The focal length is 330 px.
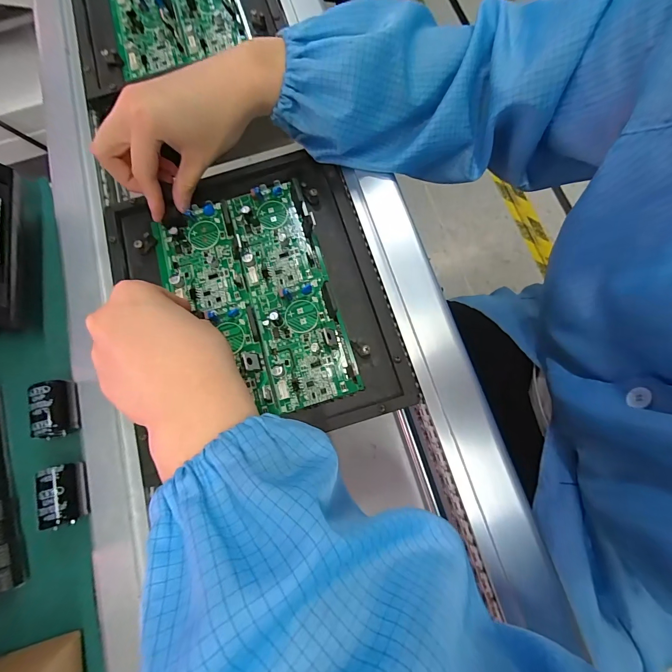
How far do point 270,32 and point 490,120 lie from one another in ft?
0.918

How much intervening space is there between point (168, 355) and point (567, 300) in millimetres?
356

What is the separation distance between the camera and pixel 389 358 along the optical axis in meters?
0.290

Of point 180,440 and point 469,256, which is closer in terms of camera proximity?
point 180,440

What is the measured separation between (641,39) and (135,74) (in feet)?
1.529

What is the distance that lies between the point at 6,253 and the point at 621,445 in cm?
52.9

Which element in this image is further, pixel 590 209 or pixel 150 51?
pixel 150 51

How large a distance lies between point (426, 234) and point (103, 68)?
934 millimetres

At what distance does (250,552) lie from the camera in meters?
0.119

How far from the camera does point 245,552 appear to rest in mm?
119

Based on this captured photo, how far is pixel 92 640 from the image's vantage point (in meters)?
0.251

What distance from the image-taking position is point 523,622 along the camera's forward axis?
0.239 meters

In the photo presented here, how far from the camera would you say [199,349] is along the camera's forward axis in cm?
18.7

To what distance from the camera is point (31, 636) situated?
0.243m

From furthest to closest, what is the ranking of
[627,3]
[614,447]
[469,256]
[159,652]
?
[469,256]
[614,447]
[627,3]
[159,652]

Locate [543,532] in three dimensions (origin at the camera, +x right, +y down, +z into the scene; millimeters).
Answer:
(225, 214, 364)

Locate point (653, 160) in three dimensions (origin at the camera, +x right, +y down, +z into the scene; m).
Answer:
(0.211, -0.116, 0.223)

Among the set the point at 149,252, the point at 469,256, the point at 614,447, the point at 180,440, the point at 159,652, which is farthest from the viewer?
the point at 469,256

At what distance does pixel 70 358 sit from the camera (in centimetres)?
30.2

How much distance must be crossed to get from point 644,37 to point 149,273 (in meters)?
0.416

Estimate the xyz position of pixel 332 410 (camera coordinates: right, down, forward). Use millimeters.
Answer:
(-3, 63, 284)

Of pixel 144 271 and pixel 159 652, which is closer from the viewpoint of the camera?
pixel 159 652

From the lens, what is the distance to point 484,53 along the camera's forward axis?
0.994ft
